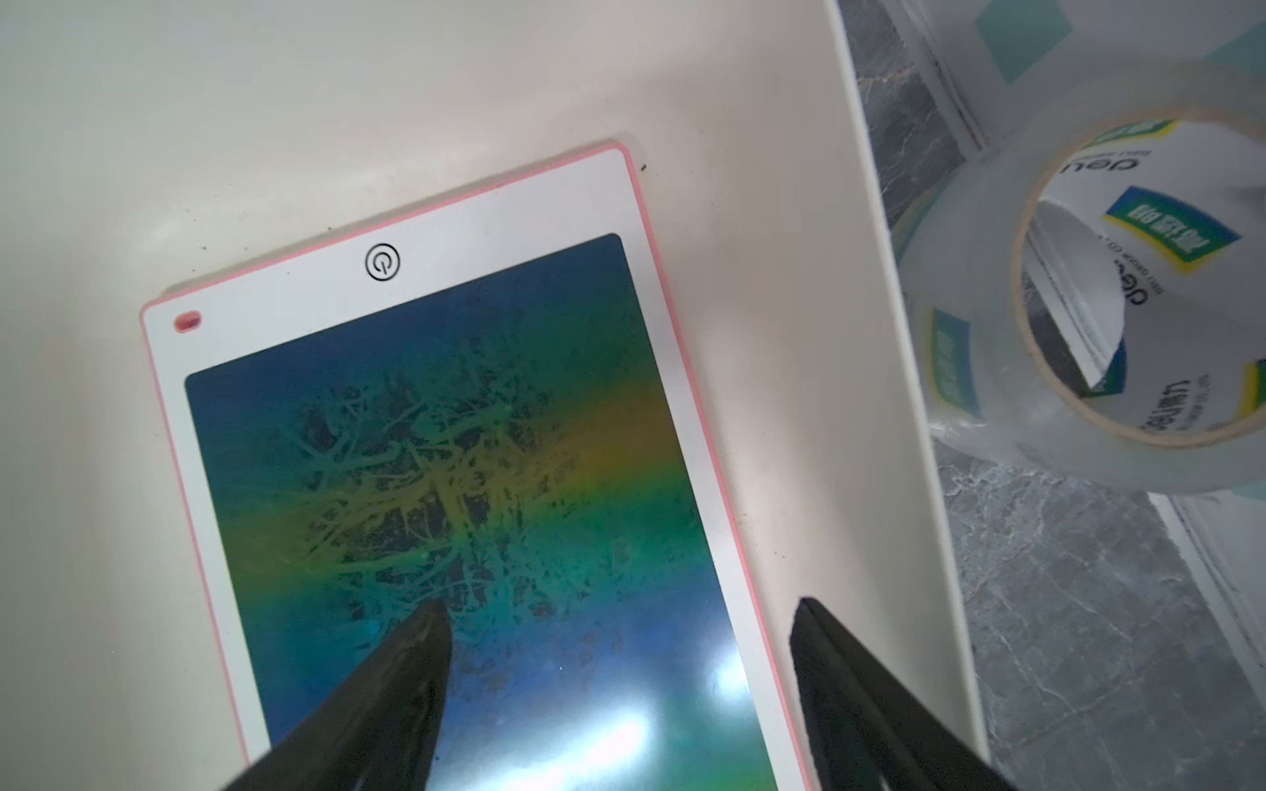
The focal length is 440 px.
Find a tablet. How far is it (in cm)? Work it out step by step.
Pixel: (437, 430)
Edges: (210, 607), (715, 464)
Size in the image = √((715 - 210)² + (607 - 464)²) = 525 px
Real size ≈ 19.0 cm
Depth = focal length × real size / size in the image = 440 × 19.0 / 525 = 15.9 cm
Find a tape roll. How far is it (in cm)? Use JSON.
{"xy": [1004, 410], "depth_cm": 12.4}
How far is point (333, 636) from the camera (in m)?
0.16
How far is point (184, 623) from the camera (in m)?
0.17
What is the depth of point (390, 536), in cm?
16.0
